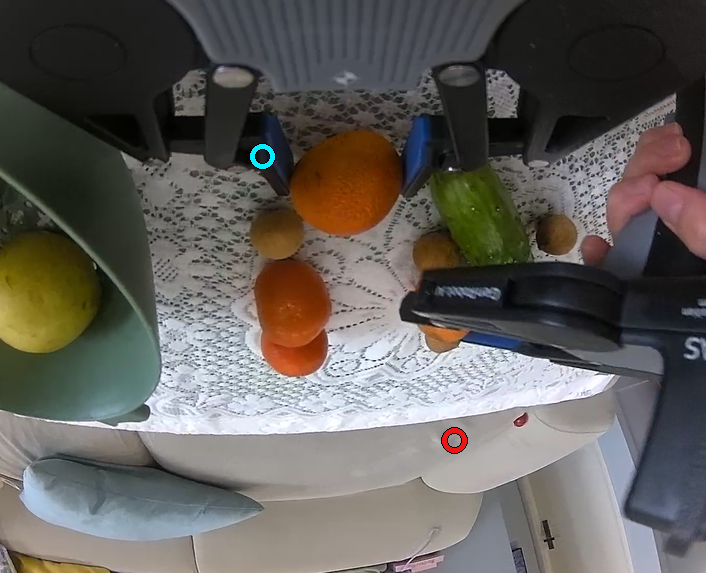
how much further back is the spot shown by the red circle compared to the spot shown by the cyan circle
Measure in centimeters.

56.6

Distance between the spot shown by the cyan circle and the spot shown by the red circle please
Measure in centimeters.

68.7

